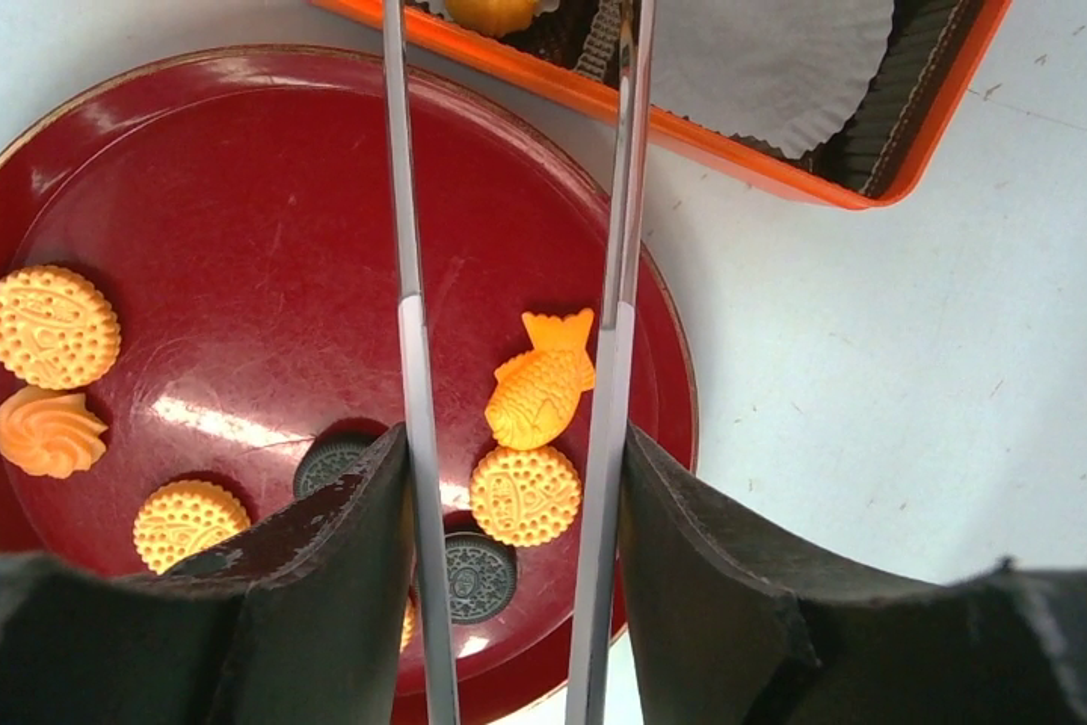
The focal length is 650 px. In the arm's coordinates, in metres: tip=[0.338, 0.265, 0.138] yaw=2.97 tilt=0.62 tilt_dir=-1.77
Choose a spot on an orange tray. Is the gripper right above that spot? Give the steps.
Orange tray: at (483, 53)
Where the gripper would land: (511, 323)
Offset right in the picture: about -0.008 m
Offset up in the picture: about 0.092 m
Picture right, in the arm's axes = (cos(yaw), sin(yaw)) = (cos(2.97), sin(2.97)) = (-0.985, 0.171)
Picture up, in the arm's axes = (-sin(yaw), cos(yaw)) = (-0.171, -0.985)
Move = offset right * picture right + offset up * picture up = -0.008 * (-0.985, 0.171) + 0.092 * (-0.171, -0.985) = (-0.008, -0.092) m
Goal = tip + move = (0.338, 0.265) + (-0.008, -0.092) = (0.330, 0.173) m
Length of the move = sqrt((-0.008)^2 + (-0.092)^2) = 0.092 m
Lined up (within 0.02 m)? 0.092 >= 0.02, so no
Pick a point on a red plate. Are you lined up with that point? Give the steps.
Red plate: at (190, 185)
Where the gripper would land: (511, 323)
Offset right in the picture: about -0.120 m
Offset up in the picture: about 0.054 m
Picture right, in the arm's axes = (cos(yaw), sin(yaw)) = (cos(2.97), sin(2.97)) = (-0.985, 0.171)
Picture up, in the arm's axes = (-sin(yaw), cos(yaw)) = (-0.171, -0.985)
Move = offset right * picture right + offset up * picture up = -0.120 * (-0.985, 0.171) + 0.054 * (-0.171, -0.985) = (0.109, -0.074) m
Goal = tip + move = (0.338, 0.265) + (0.109, -0.074) = (0.447, 0.191) m
Length of the move = sqrt(0.109^2 + (-0.074)^2) = 0.132 m
Lined up (within 0.02 m)? 0.132 >= 0.02, so no
